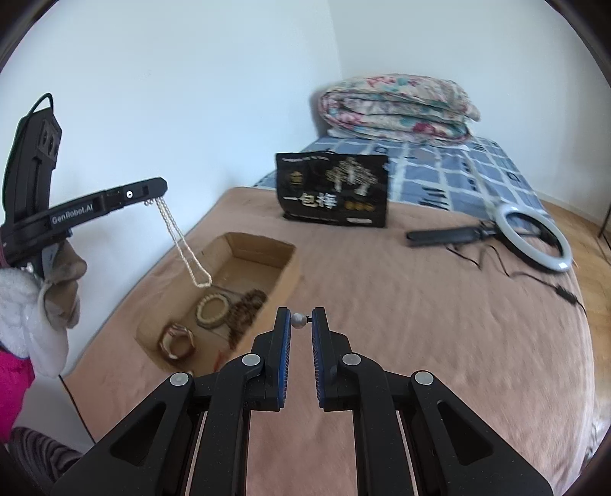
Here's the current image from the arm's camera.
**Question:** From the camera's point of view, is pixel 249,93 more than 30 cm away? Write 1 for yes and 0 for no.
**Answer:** 1

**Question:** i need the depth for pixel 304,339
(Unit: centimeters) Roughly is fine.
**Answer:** 31 cm

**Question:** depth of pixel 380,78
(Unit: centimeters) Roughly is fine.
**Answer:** 76 cm

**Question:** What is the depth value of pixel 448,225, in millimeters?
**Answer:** 425 mm

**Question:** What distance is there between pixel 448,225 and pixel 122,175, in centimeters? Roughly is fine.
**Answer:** 70 cm

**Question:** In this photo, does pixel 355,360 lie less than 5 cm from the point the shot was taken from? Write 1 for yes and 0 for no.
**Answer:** 0

